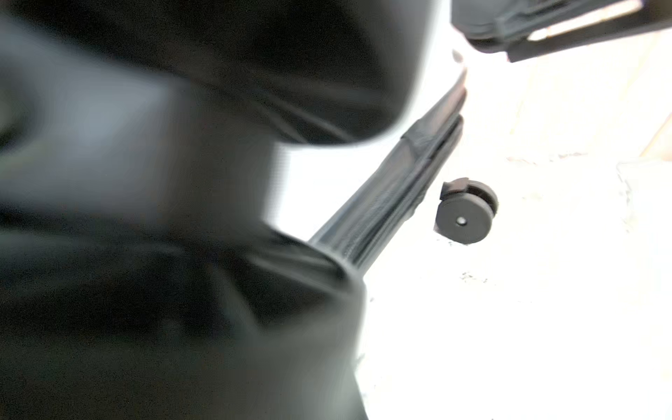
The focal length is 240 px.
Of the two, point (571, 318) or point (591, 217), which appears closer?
point (571, 318)

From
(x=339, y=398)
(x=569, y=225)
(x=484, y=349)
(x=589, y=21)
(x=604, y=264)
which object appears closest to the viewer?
(x=339, y=398)

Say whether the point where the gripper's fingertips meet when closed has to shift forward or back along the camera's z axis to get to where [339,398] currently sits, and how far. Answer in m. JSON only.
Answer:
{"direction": "back", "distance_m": 0.027}

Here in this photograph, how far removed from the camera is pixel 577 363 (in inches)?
7.09

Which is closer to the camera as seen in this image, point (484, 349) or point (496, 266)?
point (484, 349)

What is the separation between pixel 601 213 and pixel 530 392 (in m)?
0.25

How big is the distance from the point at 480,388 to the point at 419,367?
1.69 inches

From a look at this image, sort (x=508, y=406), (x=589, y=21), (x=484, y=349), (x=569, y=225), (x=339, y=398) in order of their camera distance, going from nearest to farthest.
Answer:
1. (x=339, y=398)
2. (x=589, y=21)
3. (x=508, y=406)
4. (x=484, y=349)
5. (x=569, y=225)

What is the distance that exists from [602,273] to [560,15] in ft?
0.76

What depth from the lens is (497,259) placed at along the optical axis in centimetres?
25.4

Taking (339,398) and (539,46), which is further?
(539,46)

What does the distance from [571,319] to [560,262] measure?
0.06 m

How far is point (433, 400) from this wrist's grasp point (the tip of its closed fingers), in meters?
0.13

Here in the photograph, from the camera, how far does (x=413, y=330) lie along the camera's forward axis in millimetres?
210

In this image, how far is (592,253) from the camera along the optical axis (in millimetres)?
247

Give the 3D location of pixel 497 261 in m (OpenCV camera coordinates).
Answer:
(0.180, 0.045, 0.252)

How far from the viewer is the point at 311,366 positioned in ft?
0.25

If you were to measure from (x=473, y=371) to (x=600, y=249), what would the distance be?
20.5 centimetres

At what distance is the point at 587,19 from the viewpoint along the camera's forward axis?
0.14 metres

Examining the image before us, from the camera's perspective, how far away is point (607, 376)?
173mm

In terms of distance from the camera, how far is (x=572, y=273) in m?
0.23

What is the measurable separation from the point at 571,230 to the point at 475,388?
224mm

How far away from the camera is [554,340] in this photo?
7.63 inches

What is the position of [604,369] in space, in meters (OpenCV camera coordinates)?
(0.207, 0.107, 0.177)

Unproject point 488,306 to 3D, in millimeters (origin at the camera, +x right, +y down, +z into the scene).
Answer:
(148, 78, 218)

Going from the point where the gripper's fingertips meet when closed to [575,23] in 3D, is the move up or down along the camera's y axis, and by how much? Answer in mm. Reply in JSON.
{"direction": "up", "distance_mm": 157}

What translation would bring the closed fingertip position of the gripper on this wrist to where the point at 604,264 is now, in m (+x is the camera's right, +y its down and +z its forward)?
(0.278, -0.006, 0.143)
